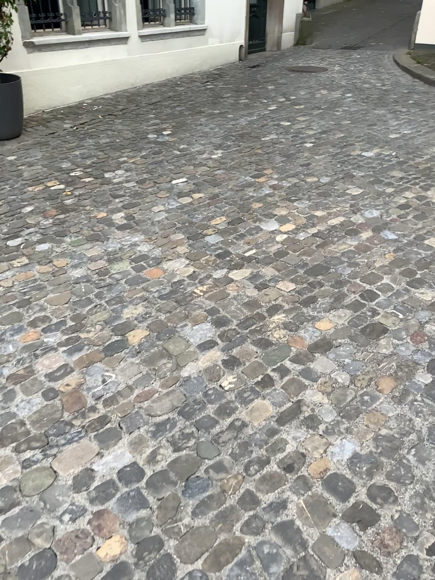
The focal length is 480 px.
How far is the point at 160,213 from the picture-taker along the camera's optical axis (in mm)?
3326

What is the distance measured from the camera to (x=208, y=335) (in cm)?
222

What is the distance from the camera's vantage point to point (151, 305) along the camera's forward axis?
7.91ft

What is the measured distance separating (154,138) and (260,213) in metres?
2.05

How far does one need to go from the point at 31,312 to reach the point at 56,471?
98 cm

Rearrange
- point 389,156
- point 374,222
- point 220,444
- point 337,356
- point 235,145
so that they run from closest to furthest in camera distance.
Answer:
1. point 220,444
2. point 337,356
3. point 374,222
4. point 389,156
5. point 235,145

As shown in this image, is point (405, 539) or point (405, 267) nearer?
point (405, 539)

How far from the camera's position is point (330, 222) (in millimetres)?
3203

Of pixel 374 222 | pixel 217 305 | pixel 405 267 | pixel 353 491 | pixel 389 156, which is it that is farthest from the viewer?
pixel 389 156

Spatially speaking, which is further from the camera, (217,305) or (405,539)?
(217,305)

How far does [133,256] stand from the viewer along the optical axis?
9.27ft

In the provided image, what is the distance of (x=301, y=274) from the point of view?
8.69 feet

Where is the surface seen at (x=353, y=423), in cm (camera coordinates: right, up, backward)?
(51, -52, -178)

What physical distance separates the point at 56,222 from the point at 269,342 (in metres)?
1.82

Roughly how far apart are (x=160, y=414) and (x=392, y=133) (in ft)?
13.9

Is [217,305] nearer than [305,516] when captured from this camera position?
No

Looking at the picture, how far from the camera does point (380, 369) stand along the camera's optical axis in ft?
6.65

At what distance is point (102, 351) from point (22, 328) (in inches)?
17.4

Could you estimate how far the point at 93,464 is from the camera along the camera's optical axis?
1.65m

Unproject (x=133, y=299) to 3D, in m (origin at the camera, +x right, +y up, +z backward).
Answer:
(-0.43, -0.08, -2.46)

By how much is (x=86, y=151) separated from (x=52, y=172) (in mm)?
572

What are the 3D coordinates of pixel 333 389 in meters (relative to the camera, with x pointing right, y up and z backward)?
(0.47, -0.43, -1.93)

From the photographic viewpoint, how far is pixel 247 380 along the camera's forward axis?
198 centimetres
